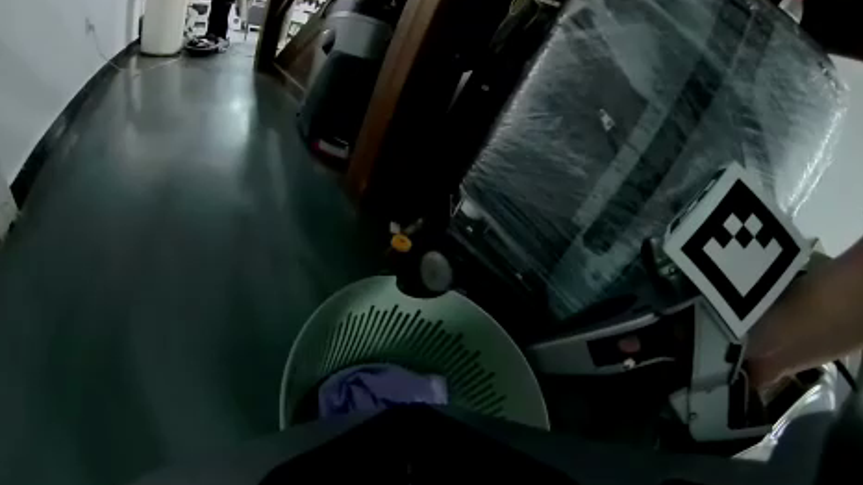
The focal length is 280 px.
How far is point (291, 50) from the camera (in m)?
1.675
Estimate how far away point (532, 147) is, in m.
0.527
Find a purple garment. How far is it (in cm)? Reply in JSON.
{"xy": [382, 397], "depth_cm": 46.3}
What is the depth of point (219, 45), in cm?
204.5
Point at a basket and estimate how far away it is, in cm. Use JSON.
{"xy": [369, 317], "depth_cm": 44.1}
